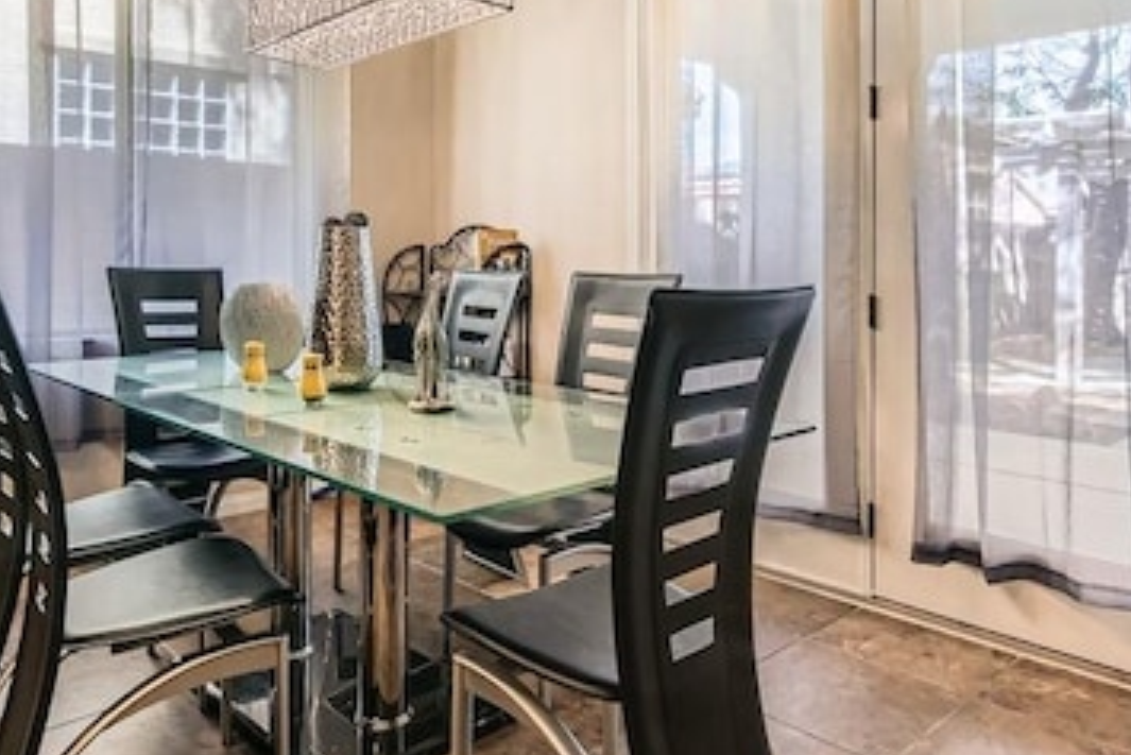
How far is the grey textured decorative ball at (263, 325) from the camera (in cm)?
259.8
